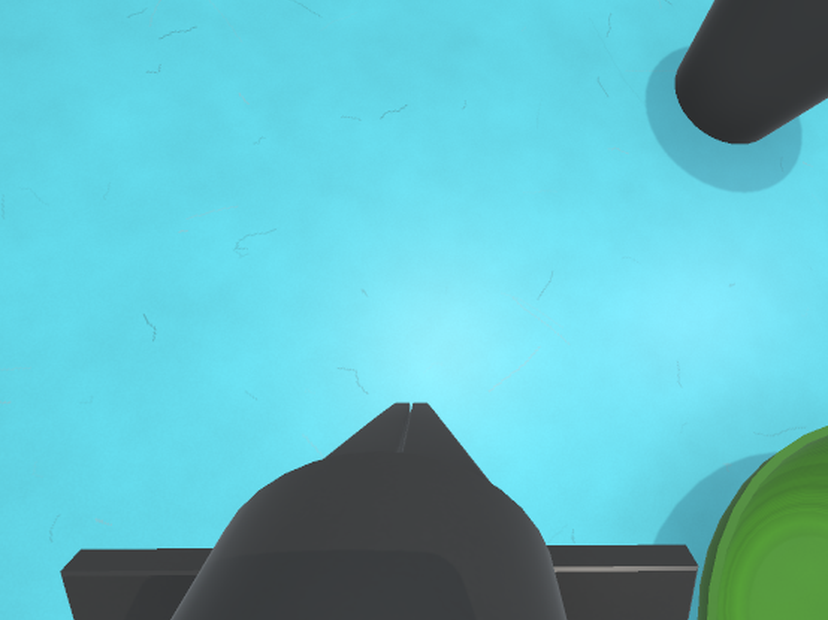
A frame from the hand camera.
Quick check: fingertips to the cup, along the approach axis, how far (meters)? Format: JSON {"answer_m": 0.080}
Quick check: fingertips to point column 513, row 426, along the approach axis, how far (meters)? Format: JSON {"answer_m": 0.050}
Quick check: fingertips to point column 792, row 389, along the approach axis, how far (meters)? Format: JSON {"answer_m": 0.073}
For the fingers to point straight at the cup, how much horizontal and vertical travel is needed (meters)? Format: JSON Count right and up as positive. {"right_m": 0.140, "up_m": 0.110}
Looking at this frame, should the TCP go left to align with point column 513, row 426? Format: JSON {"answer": false}
